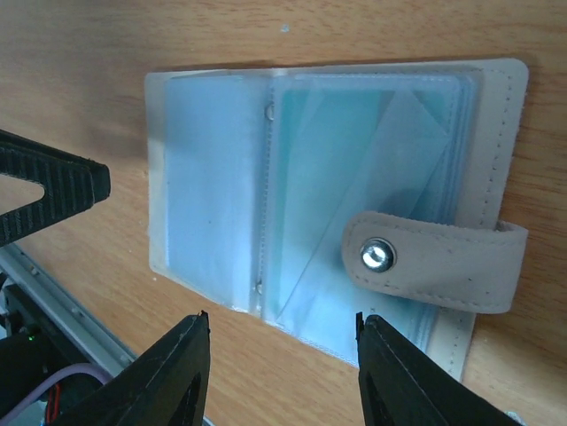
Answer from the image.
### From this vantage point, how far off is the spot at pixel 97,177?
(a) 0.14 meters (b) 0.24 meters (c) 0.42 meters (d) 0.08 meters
(a) 0.14 meters

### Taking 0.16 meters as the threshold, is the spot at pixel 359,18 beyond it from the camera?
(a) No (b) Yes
(a) No

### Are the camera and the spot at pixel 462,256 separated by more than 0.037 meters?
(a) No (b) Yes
(b) Yes

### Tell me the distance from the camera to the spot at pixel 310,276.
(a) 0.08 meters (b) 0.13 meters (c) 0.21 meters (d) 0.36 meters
(b) 0.13 meters

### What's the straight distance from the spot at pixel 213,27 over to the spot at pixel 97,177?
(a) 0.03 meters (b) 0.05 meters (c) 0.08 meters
(c) 0.08 meters

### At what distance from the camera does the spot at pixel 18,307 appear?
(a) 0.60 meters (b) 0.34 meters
(b) 0.34 meters

